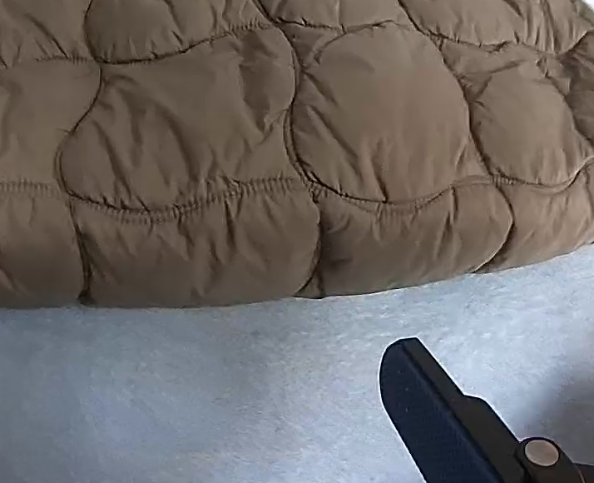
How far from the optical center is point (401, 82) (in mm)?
226

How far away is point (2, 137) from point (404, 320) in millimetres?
220

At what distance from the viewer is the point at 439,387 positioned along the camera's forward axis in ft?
0.320

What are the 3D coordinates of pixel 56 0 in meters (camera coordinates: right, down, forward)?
(-0.128, -0.134, 0.238)

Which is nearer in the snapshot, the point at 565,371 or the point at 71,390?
the point at 71,390

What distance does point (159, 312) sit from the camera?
0.257 meters

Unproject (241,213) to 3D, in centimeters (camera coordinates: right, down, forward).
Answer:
(-2.1, -1.1, 19.7)

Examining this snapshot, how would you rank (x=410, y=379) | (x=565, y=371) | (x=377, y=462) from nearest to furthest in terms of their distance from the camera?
(x=410, y=379), (x=377, y=462), (x=565, y=371)

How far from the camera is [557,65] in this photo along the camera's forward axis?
31.3 cm

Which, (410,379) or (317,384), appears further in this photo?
(317,384)

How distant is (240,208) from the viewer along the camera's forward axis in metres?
0.197

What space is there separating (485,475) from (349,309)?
0.651 ft

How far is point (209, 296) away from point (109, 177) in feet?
0.216

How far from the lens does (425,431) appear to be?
9.7 centimetres

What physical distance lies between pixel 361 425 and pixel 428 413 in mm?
162

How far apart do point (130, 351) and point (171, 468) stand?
0.063m

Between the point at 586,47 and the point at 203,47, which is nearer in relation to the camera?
the point at 203,47

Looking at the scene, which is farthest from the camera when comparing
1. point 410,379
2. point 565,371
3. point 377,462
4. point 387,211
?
point 565,371

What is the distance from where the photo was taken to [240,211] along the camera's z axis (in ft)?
0.646

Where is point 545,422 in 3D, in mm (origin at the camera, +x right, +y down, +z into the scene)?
(152, 106, 265)

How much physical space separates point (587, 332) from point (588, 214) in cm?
8.9

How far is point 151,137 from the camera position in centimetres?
19.6

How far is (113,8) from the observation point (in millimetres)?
238
